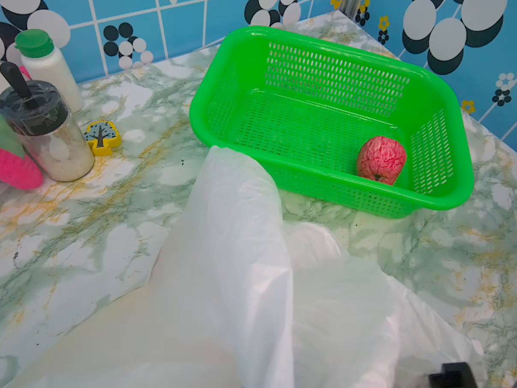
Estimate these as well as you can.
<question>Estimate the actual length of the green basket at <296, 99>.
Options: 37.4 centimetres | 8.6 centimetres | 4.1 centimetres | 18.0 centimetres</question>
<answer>37.4 centimetres</answer>
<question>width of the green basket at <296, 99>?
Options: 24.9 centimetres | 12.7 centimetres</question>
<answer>24.9 centimetres</answer>
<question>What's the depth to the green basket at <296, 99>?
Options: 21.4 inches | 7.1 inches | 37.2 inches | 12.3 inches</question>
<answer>21.4 inches</answer>
